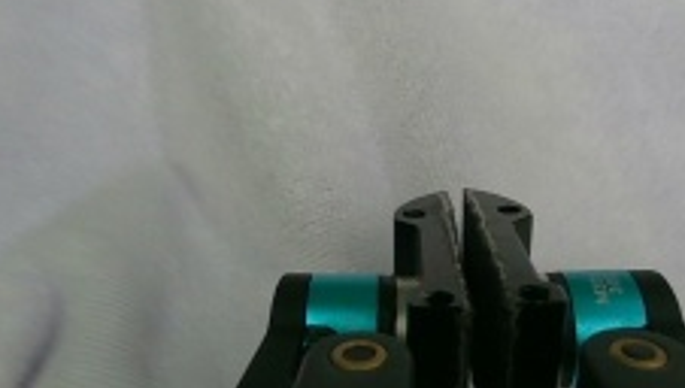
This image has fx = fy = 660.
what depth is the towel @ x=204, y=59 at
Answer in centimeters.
17.9

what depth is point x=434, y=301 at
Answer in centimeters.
8.4

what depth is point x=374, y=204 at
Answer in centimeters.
15.8

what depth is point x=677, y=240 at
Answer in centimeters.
15.0

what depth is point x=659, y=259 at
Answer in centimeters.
14.8

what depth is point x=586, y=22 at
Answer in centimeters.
17.6

